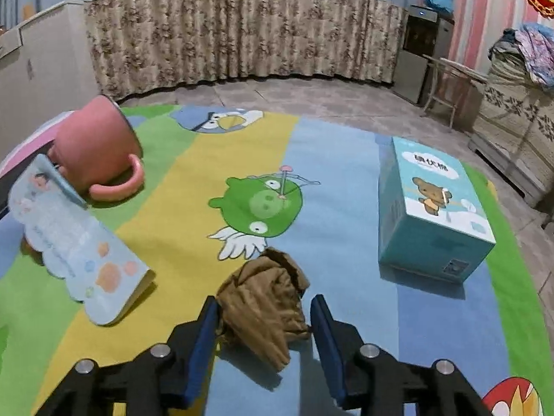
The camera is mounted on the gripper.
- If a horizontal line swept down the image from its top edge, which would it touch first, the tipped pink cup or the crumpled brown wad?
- The tipped pink cup.
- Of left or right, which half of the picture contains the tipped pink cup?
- Left.
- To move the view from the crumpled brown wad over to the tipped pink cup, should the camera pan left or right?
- Left.
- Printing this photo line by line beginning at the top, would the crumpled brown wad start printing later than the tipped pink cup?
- Yes.
